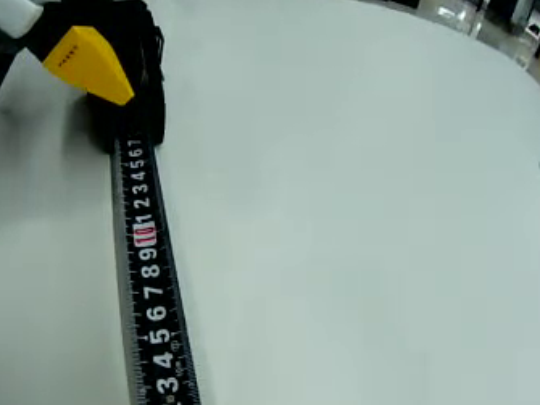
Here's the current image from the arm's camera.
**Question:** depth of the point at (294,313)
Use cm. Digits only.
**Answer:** 15.1

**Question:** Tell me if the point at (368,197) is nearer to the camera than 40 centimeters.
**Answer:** Yep.

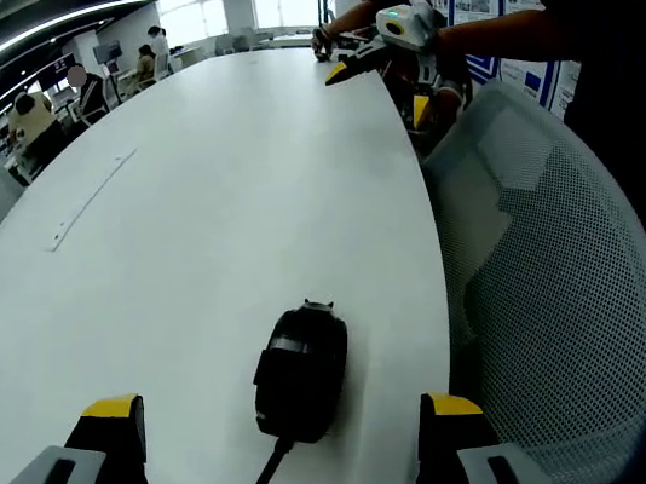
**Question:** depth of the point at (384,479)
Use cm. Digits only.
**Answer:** 12.9

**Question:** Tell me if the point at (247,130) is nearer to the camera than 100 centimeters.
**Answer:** Yep.

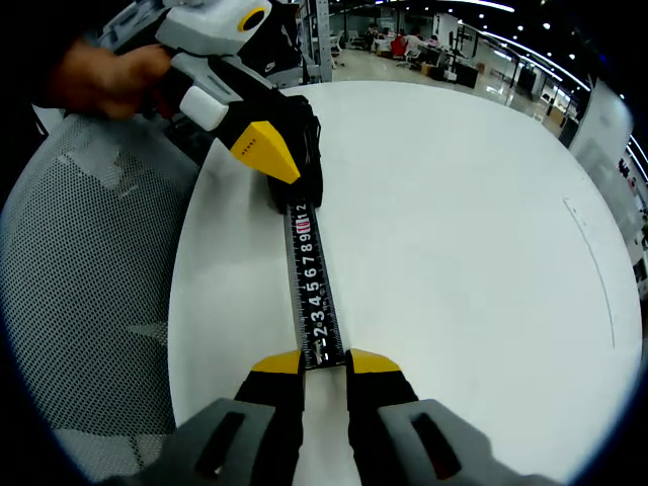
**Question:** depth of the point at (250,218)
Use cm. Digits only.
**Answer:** 18.7

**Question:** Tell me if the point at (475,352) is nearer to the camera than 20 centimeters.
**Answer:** Yep.

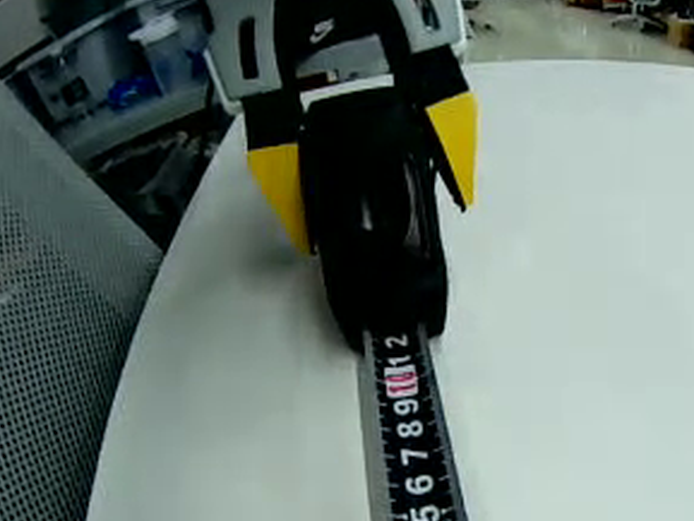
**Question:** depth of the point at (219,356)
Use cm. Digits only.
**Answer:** 21.5

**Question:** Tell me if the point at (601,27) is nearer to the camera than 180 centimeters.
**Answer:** Nope.

